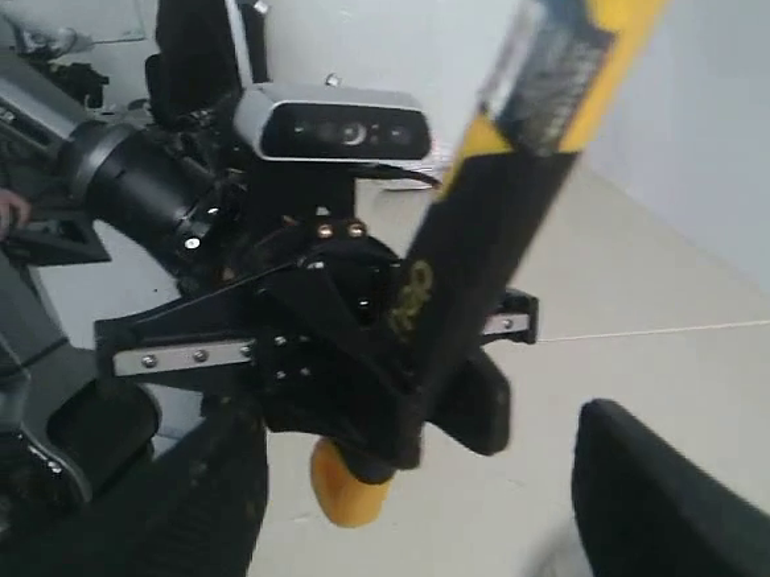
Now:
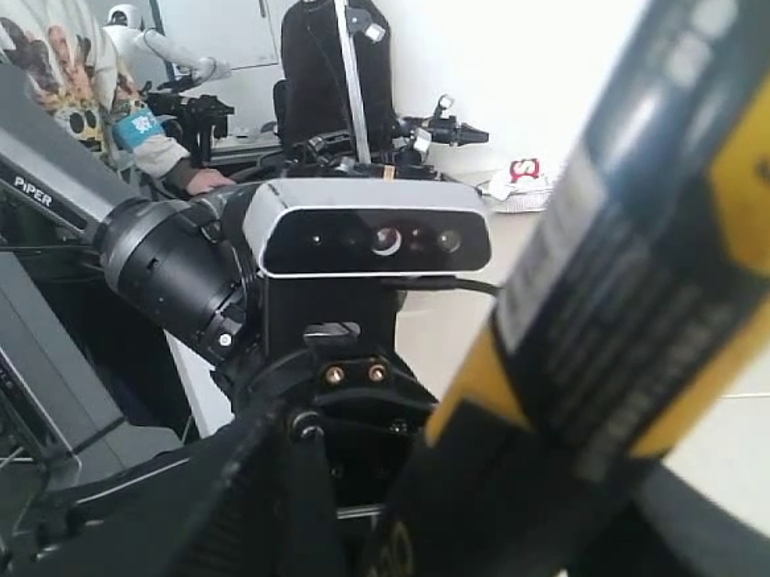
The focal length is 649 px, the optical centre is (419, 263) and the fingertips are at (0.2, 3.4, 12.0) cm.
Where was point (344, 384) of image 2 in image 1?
[333, 237]
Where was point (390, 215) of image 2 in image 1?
[355, 112]
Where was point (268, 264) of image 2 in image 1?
[264, 148]
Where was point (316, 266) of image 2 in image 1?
[300, 152]
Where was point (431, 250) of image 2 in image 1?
[386, 142]
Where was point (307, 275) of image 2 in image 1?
[293, 158]
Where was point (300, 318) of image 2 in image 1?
[275, 209]
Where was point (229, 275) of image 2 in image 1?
[192, 186]
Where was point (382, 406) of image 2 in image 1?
[361, 255]
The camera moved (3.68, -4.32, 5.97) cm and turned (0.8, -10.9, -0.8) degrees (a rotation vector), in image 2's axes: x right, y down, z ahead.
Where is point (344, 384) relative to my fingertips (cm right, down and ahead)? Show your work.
In image 1: (333, 237)
Lens distortion: small
With the camera's turn undone = (333, 237) rotated by (-0.8, 10.9, 0.8) degrees = (457, 246)
Shift in y = 246 - 384 = -138 px
Pixels from centre = 246 - 263 = -17 px
Depth = (focal length · move down - pixels from centre · move ahead) / shift = (649 · (-4.32) - (-17) · 5.97) / (-138) = (-2803.68 - (-101.49)) / (-138) = -2702.19 / (-138) = 19.6 cm
Right of the camera = (x - centre x) · depth / focal length = (344 - 419) · 19.6 / 649 = -2.3 cm
Down from the camera = (y - centre y) · depth / focal length = (384 - 263) · 19.6 / 649 = 3.7 cm
From the fingertips = (right, down, depth) - fingertips = (-2.3, 3.7, 19.6) - (0.2, 3.4, 12.0) = (-2.5, 0.3, 7.6) cm
Between the fingers? no
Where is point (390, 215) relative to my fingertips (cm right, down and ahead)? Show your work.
In image 1: (355, 112)
Lens distortion: small
With the camera's turn undone = (355, 112) rotated by (-0.8, 10.9, 0.8) degrees = (481, 122)
Shift in y = 122 - 215 = -93 px
Pixels from centre = 122 - 263 = -141 px
Depth = (focal length · move down - pixels from centre · move ahead) / shift = (649 · (-4.32) - (-141) · 5.97) / (-93) = (-2803.68 - (-841.77)) / (-93) = -1961.91 / (-93) = 21.1 cm
Right of the camera = (x - centre x) · depth / focal length = (390 - 419) · 21.1 / 649 = -0.9 cm
Down from the camera = (y - centre y) · depth / focal length = (215 - 263) · 21.1 / 649 = -1.6 cm
From the fingertips = (right, down, depth) - fingertips = (-0.9, -1.6, 21.1) - (0.2, 3.4, 12.0) = (-1.1, -5.0, 9.1) cm
Between the fingers? no
